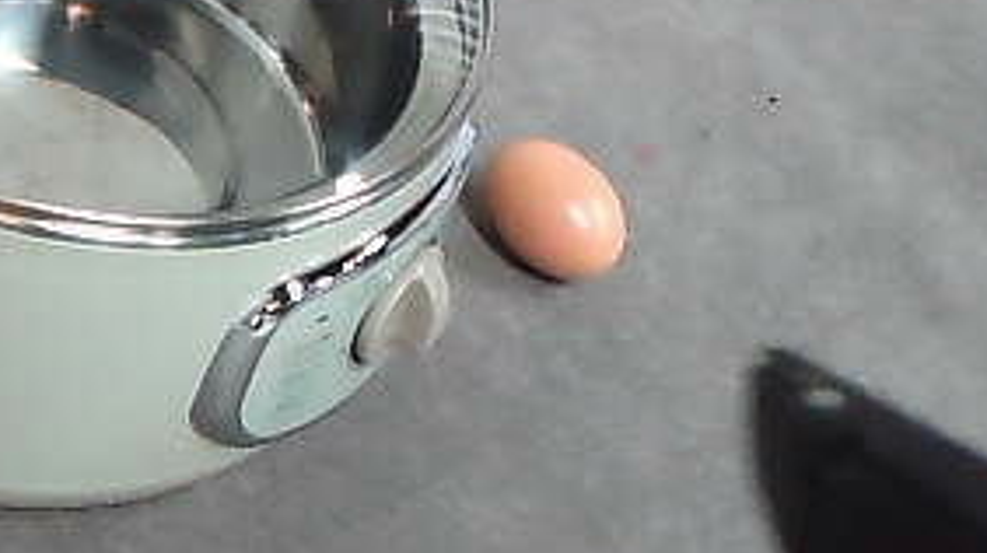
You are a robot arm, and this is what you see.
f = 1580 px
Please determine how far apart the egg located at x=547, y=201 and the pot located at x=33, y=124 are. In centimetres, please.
approx. 18.6cm
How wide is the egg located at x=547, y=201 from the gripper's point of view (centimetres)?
approx. 4.9cm
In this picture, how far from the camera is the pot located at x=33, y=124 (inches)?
approx. 21.5in
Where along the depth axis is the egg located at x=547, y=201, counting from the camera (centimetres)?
approx. 57.4cm
